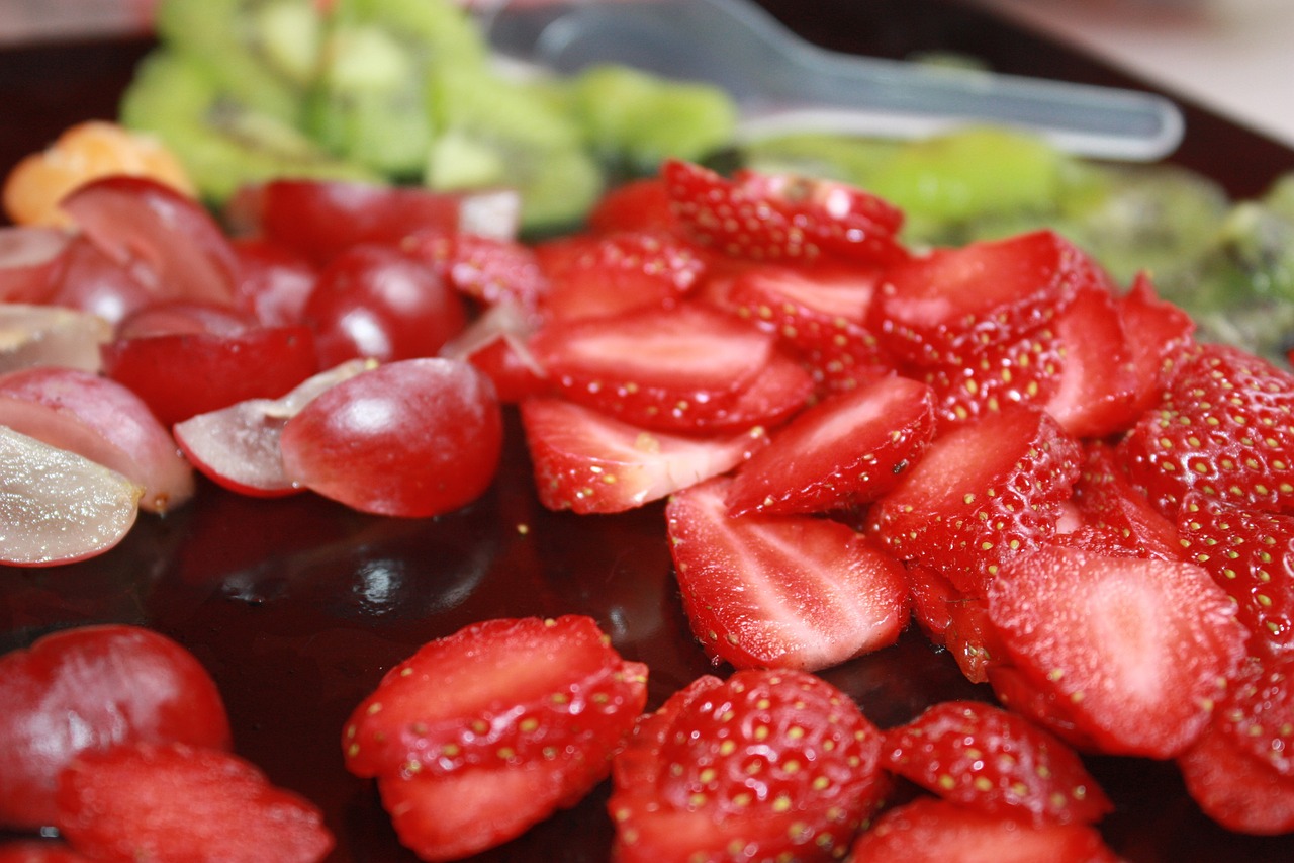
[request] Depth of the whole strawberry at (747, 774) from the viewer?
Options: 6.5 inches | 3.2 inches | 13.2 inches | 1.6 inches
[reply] 6.5 inches
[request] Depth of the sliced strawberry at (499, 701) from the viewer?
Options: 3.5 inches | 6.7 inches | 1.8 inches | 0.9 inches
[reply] 6.7 inches
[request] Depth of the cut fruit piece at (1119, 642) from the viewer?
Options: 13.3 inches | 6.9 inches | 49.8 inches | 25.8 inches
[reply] 6.9 inches
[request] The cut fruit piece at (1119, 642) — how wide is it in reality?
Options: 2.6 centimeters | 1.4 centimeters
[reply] 2.6 centimeters
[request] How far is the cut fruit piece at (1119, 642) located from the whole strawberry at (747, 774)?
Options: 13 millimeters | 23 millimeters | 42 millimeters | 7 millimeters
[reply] 42 millimeters
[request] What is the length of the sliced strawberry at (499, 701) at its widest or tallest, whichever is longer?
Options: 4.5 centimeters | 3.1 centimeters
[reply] 3.1 centimeters
